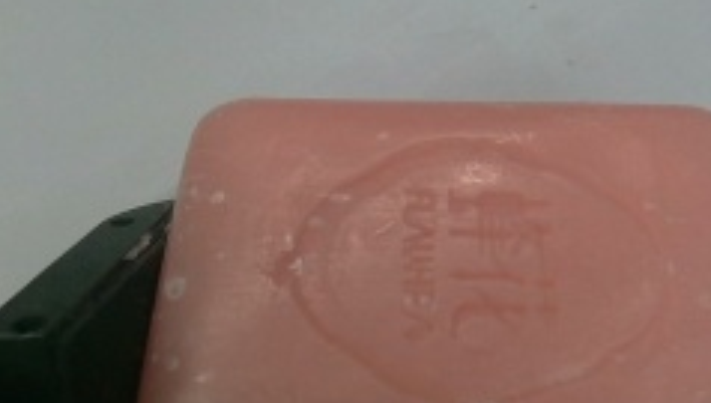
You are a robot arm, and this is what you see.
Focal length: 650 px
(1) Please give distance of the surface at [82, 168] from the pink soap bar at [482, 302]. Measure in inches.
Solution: 3.1in
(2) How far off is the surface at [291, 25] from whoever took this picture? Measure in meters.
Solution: 0.131m
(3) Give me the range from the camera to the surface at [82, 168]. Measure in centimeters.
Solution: 11.7cm
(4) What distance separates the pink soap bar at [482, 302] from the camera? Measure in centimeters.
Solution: 7.0cm
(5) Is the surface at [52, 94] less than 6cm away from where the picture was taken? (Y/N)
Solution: N
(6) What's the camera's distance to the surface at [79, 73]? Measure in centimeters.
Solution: 12.8cm
